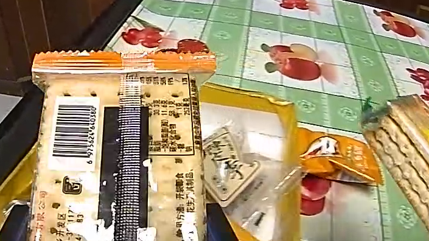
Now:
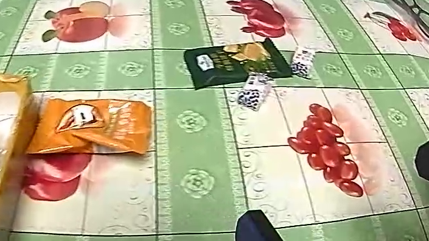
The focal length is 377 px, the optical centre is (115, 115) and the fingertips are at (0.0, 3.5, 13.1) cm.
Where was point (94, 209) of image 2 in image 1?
[338, 227]
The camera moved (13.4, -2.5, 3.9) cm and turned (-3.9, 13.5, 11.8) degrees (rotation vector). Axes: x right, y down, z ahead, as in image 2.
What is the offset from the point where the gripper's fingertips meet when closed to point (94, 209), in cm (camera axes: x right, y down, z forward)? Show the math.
Same point in image 1: (338, 227)
Lens distortion: too large to triangulate
Depth ≈ 23.9 cm
Right of the camera = (x - centre x) × depth / focal length = (94 - 115) × 23.9 / 377 = -1.3 cm
Down from the camera = (y - centre y) × depth / focal length = (209 - 115) × 23.9 / 377 = 6.0 cm
From the fingertips = (right, down, depth) - fingertips = (-1.3, 6.0, 23.9) - (0.0, 3.5, 13.1) = (-1.3, 2.5, 10.8) cm
Is that point where the fingertips would close? no
